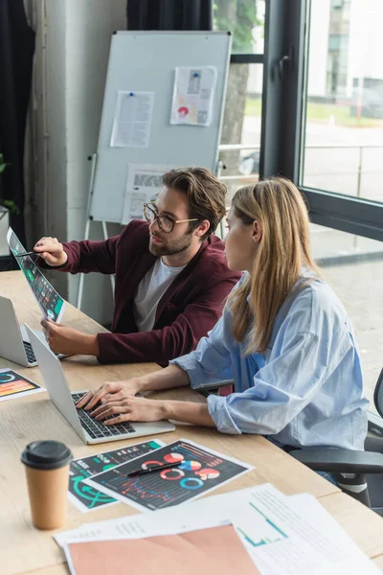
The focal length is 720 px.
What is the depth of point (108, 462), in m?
1.36
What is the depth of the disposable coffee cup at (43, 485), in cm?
111.9
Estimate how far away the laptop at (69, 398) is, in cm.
153.3
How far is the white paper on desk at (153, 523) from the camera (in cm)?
117.6
